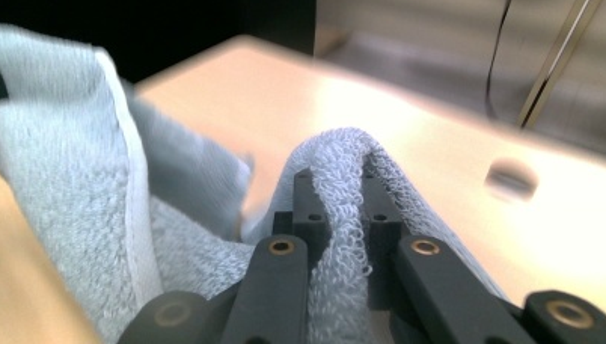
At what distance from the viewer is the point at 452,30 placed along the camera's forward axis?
4.464 feet

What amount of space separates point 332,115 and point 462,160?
0.179 meters

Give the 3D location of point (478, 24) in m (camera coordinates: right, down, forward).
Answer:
(0.694, -0.581, 1.289)

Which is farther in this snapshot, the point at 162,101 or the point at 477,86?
the point at 477,86

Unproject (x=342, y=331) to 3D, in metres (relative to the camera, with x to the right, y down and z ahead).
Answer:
(0.009, 0.037, 0.076)

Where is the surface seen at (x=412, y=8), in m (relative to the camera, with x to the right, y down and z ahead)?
(0.470, -0.704, 1.407)

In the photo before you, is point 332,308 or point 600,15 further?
point 600,15

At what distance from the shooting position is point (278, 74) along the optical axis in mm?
558

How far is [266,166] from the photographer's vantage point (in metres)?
0.401

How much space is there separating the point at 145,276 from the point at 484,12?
4.963 ft

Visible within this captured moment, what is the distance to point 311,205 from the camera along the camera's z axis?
0.088 m

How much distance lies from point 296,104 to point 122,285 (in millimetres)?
412

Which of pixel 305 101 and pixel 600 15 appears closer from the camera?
pixel 305 101

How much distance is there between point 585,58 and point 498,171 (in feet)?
3.857

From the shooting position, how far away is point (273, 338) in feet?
0.165

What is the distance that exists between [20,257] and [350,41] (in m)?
2.117

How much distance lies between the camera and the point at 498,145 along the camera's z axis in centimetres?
39.5

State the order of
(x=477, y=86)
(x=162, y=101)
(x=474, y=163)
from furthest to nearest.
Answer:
(x=477, y=86) → (x=162, y=101) → (x=474, y=163)

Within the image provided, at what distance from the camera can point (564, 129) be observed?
55.14 inches

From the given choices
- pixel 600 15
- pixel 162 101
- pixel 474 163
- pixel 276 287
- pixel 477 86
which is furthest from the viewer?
pixel 477 86

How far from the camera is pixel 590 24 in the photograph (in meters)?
1.096

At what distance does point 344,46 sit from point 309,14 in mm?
878

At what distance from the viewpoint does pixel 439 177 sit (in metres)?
0.366
